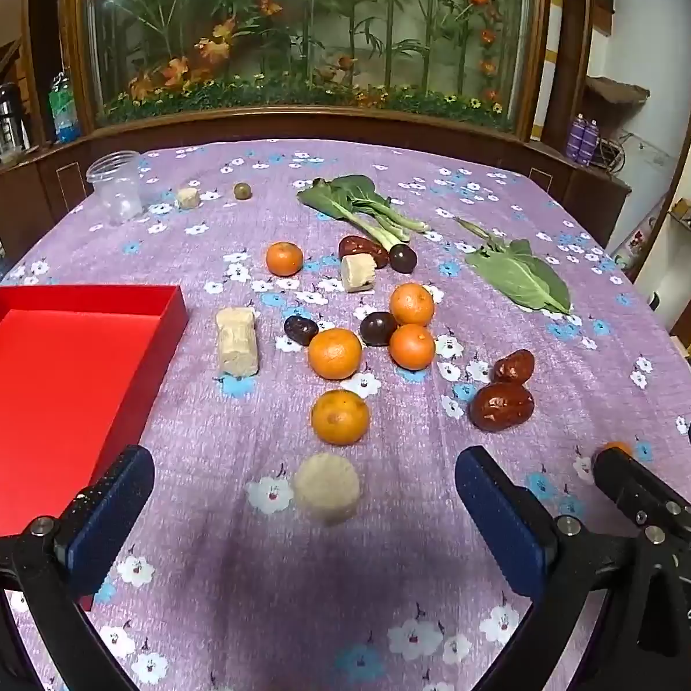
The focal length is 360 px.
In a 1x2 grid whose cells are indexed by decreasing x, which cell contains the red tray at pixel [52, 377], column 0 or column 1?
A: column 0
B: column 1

B

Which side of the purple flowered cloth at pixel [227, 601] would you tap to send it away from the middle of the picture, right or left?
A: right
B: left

A

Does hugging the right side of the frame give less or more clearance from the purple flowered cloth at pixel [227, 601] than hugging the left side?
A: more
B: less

A

